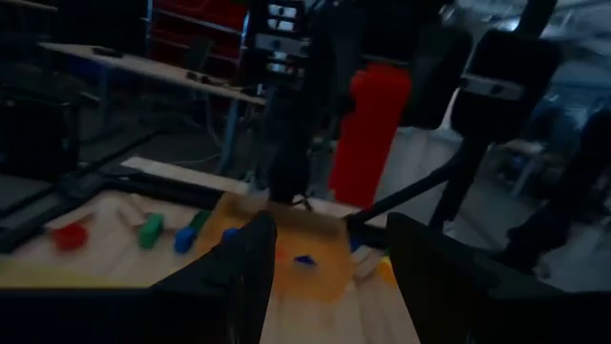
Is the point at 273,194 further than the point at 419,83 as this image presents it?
Yes

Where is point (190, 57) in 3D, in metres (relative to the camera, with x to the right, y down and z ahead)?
(-1.411, -1.404, 3.701)

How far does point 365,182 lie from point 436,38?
0.095 metres

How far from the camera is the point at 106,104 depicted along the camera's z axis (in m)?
3.069

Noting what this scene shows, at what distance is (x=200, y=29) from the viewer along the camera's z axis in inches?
153.70

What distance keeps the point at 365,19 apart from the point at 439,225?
61.7 cm

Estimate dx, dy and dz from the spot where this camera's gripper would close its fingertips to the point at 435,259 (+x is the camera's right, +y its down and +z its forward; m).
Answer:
(0.021, 0.002, -0.035)

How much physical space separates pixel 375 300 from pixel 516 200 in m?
4.200

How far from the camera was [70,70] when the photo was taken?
334.8 centimetres

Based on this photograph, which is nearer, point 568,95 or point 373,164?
point 373,164

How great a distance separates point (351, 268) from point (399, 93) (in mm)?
424

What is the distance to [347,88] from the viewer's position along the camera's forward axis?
13.7cm

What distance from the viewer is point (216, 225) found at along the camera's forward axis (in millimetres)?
565

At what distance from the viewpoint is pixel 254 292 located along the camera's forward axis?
0.075m

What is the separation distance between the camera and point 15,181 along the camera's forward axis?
199.8 centimetres

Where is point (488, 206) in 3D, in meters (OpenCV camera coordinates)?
(2.154, 0.387, 3.658)

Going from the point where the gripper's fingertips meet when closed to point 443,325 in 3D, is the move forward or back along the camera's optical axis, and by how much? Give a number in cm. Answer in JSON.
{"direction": "back", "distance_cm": 3.7}

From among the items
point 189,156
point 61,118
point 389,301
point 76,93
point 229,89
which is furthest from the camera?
point 76,93

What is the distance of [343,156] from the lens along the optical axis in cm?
14.4

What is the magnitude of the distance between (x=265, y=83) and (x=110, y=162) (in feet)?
9.132

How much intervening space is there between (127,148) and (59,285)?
2.867 meters

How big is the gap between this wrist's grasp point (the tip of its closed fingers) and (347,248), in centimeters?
46.4

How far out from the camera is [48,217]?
0.497 meters

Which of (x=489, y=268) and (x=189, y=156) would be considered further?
(x=189, y=156)

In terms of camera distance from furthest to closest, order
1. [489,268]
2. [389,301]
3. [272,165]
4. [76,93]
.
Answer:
1. [76,93]
2. [272,165]
3. [389,301]
4. [489,268]

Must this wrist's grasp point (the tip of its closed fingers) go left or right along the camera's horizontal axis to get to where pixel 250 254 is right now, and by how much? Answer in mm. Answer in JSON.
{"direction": "left", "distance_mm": 23}

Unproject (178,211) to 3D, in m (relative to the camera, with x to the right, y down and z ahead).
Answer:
(-0.267, 0.077, 0.634)
